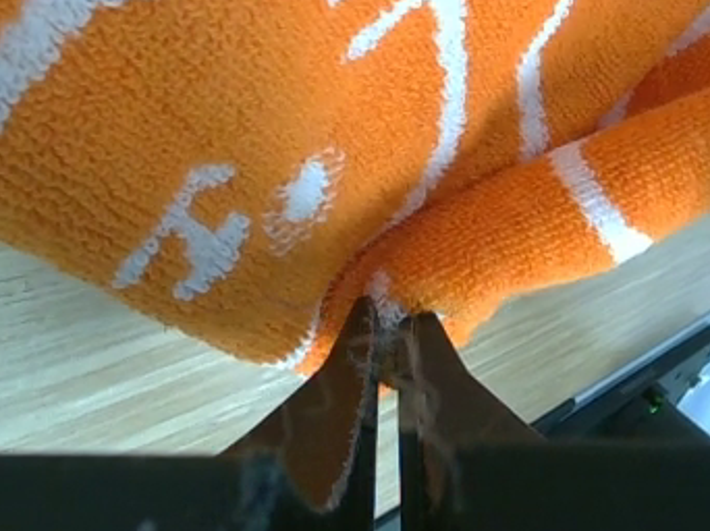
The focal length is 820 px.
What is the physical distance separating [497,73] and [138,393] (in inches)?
3.49

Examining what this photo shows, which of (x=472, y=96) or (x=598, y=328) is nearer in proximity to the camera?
(x=472, y=96)

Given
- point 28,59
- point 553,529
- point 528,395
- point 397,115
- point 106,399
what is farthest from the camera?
point 528,395

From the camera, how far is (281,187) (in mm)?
122

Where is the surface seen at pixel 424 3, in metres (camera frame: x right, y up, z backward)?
(0.010, 0.039, -0.119)

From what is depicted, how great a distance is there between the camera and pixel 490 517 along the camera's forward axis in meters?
0.034

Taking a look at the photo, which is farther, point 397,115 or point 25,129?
point 397,115

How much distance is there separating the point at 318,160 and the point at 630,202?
0.190ft

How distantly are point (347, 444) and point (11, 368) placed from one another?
7.2 cm

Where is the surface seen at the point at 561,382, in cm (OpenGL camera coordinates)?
(8.9, -5.0, -34.8)

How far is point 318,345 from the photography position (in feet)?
0.487

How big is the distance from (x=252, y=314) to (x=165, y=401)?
0.135 feet

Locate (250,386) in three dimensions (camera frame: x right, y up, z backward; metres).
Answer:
(-0.023, -0.026, -0.183)

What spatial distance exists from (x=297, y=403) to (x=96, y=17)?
4.8 cm

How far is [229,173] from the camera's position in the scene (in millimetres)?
113

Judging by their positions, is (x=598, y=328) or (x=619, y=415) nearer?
(x=598, y=328)

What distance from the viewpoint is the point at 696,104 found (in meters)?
0.144

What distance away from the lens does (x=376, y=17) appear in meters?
0.114

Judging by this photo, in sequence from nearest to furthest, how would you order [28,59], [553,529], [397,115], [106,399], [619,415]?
[553,529] < [28,59] < [397,115] < [106,399] < [619,415]

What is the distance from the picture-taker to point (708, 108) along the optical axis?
0.143 metres

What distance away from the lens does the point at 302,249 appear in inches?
5.26

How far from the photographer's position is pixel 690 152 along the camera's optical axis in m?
0.142

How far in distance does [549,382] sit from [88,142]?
27.2 centimetres
